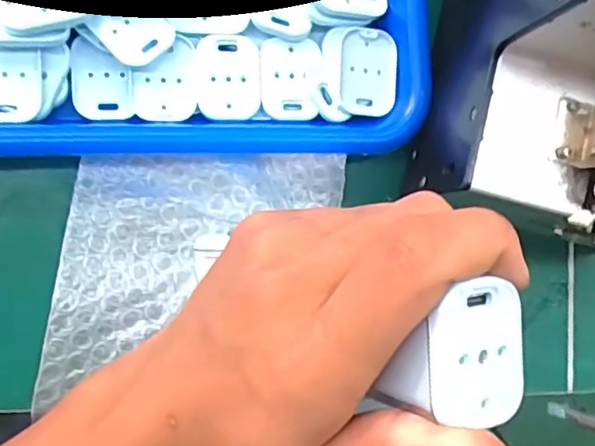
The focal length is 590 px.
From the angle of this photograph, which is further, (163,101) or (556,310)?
(556,310)

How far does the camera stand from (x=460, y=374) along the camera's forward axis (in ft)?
0.495

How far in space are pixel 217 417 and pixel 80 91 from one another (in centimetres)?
16.2

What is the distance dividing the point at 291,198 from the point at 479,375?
152 millimetres

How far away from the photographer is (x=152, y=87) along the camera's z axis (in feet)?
0.872

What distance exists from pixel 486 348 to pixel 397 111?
0.490 ft

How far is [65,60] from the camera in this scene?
10.21 inches

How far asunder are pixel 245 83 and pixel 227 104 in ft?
0.042

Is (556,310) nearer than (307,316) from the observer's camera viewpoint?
No

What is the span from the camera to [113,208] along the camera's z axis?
26.9 cm

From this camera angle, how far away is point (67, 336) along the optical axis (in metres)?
0.256

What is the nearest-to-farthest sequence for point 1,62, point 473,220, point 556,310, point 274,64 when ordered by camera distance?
1. point 473,220
2. point 1,62
3. point 274,64
4. point 556,310

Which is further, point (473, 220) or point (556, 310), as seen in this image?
point (556, 310)

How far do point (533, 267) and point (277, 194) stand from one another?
143 millimetres

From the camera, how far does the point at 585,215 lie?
23.7 cm

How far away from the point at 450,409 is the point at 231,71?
0.183m

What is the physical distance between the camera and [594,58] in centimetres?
22.4

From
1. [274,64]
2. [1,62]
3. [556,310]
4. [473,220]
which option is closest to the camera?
[473,220]

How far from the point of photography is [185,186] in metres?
0.277

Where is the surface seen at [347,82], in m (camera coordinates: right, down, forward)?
(0.023, -0.065, 0.276)

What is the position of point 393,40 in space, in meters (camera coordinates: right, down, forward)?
(0.045, -0.086, 0.279)

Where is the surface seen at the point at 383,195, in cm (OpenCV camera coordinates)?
(4.3, -1.4, 30.0)

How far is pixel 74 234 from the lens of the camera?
10.33 inches
